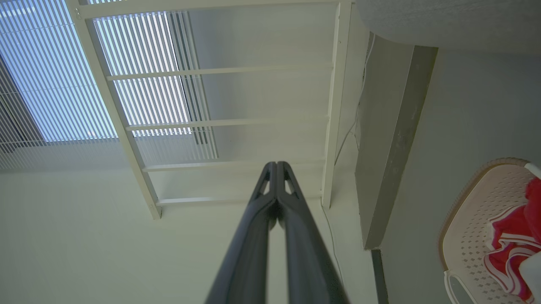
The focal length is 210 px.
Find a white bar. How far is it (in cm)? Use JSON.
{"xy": [322, 66], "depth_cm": 70.8}
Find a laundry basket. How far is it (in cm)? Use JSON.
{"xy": [495, 189], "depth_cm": 33.8}
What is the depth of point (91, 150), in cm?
109.9
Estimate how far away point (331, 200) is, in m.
1.006
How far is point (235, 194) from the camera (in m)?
1.024
